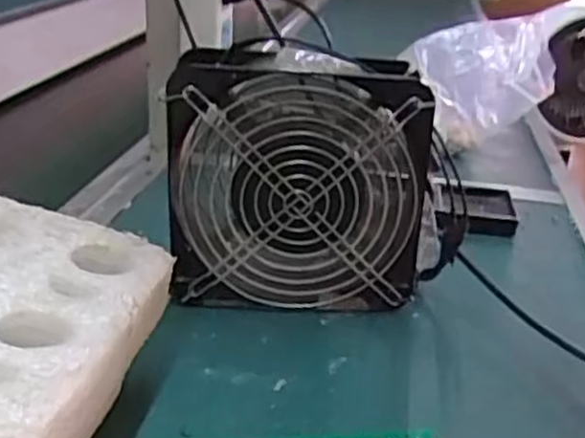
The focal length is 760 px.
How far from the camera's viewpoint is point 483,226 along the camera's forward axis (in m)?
0.60

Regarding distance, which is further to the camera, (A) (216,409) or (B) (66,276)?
(A) (216,409)

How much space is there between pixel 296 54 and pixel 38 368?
9.15 inches

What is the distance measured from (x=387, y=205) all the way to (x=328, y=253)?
0.05 metres

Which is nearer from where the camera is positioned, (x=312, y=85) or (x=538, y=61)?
(x=312, y=85)

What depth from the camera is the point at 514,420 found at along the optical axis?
1.252ft

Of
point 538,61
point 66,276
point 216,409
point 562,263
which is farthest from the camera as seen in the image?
point 538,61

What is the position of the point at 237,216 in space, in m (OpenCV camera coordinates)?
(-0.032, -0.001, 0.451)

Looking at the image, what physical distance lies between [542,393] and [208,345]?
0.19m

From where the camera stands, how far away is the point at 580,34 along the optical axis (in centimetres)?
133.4

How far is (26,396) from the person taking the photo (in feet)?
0.82

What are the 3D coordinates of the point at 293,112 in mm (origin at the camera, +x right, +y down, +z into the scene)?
(1, -59, 420)

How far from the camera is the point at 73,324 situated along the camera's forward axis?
30.2 centimetres

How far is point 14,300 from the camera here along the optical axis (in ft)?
1.00

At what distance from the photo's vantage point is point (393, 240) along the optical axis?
45.7 cm

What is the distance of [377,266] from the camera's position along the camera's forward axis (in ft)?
1.51

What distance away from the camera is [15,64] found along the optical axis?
1.10 m

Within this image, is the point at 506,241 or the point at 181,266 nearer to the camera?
the point at 181,266

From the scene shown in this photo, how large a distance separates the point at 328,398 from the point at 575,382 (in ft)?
0.46

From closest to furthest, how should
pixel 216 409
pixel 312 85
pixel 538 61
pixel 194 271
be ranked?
pixel 216 409 → pixel 312 85 → pixel 194 271 → pixel 538 61

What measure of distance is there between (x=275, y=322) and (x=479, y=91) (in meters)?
0.39

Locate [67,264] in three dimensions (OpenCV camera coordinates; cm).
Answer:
(-9.9, 2.0, 34.4)

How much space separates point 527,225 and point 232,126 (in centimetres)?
31.1
